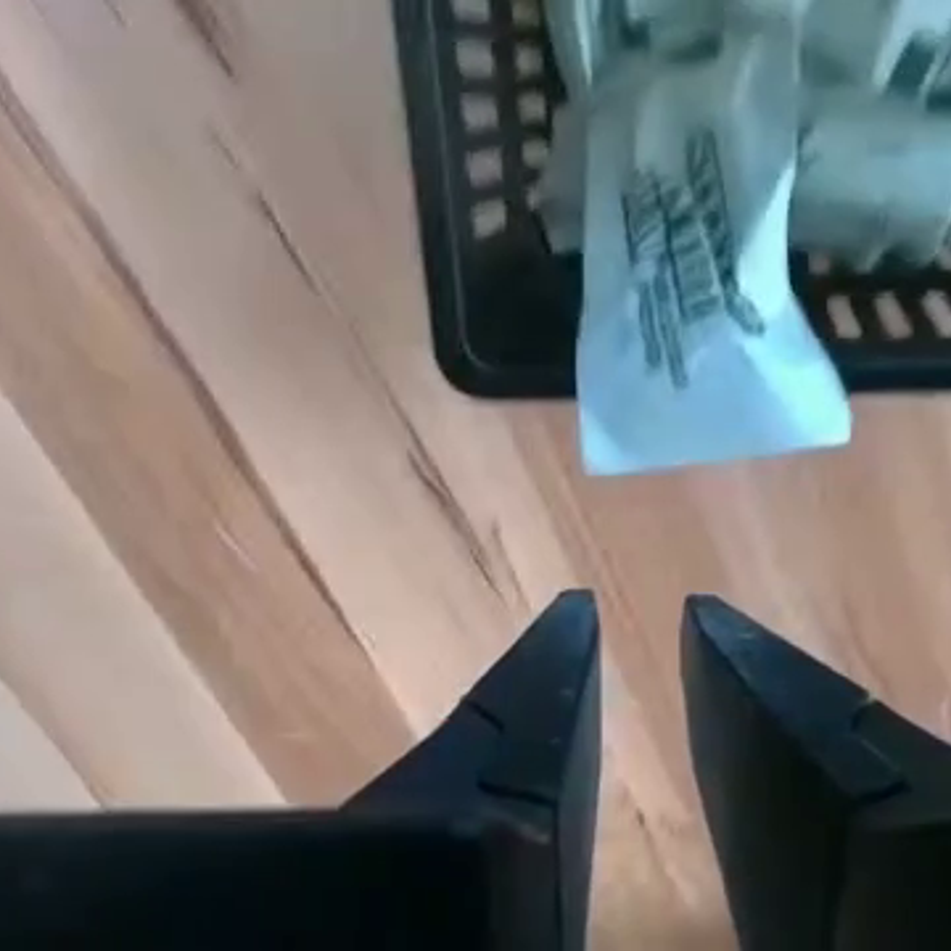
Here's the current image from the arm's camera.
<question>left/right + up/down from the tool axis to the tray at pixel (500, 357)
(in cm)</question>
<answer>left by 2.0; up by 3.0</answer>
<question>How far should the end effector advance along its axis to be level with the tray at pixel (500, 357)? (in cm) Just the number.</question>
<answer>1.9</answer>
